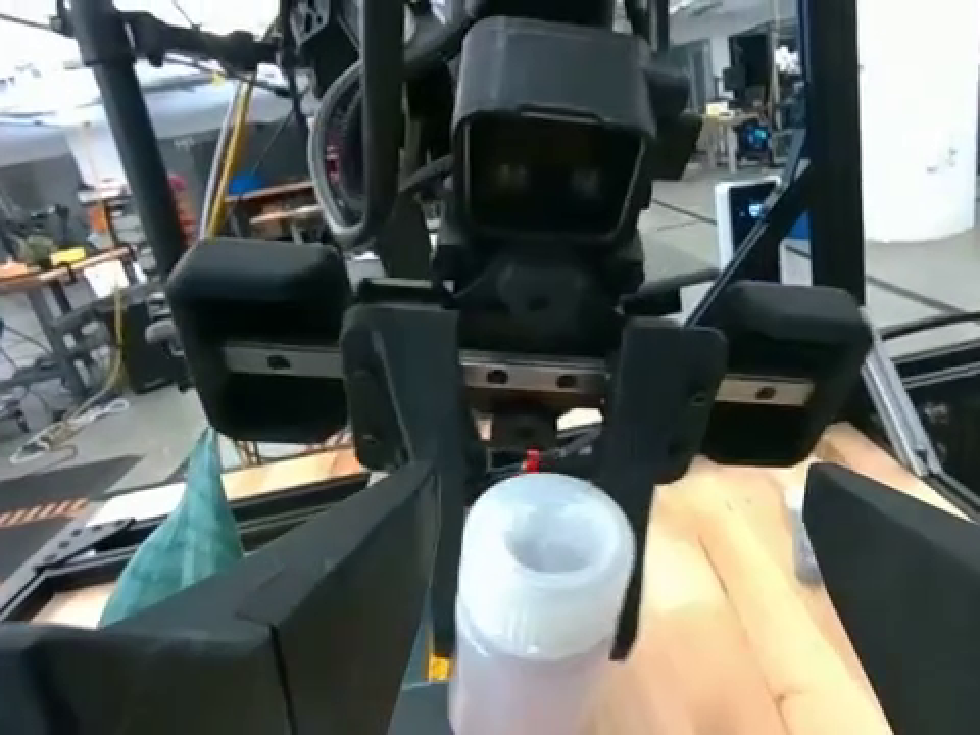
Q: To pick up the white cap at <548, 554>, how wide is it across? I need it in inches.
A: 1.2 inches
